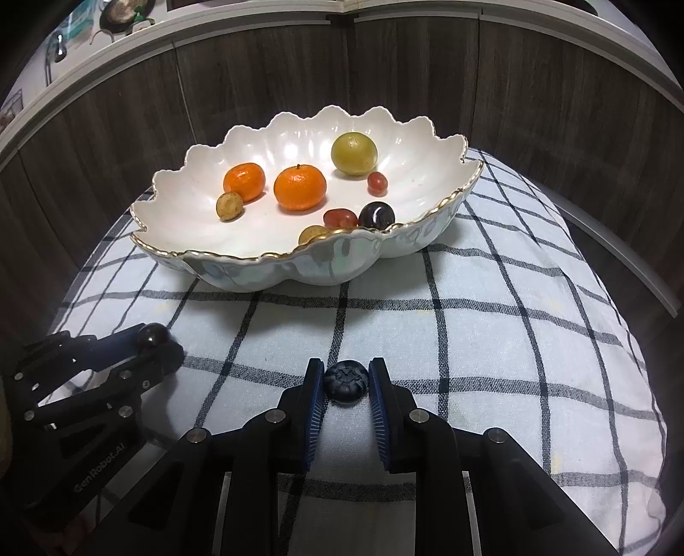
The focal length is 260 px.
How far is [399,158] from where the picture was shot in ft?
0.81

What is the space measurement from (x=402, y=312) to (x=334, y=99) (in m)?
0.70

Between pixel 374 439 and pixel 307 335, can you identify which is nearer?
pixel 374 439

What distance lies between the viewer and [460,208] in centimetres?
22.5

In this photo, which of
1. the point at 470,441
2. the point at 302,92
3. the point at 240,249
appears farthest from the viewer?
the point at 302,92

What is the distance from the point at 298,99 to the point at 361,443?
71.5 cm

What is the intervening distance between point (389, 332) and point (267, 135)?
0.917 ft

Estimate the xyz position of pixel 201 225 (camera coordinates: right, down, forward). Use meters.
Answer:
(-0.134, -0.065, 0.212)

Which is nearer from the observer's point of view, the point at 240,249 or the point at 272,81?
the point at 240,249

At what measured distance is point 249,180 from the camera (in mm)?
226

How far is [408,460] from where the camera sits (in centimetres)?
6.3

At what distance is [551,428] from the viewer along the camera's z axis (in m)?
0.09

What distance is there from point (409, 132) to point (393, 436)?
0.28 metres

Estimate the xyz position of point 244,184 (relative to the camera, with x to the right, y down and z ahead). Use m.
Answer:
(-0.098, -0.106, 0.226)

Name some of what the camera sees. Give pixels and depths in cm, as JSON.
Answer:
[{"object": "blueberry", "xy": [346, 381], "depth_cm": 11.7}]

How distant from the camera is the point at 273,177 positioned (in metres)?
0.27

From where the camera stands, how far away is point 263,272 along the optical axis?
11.7cm

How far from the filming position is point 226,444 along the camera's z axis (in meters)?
0.07
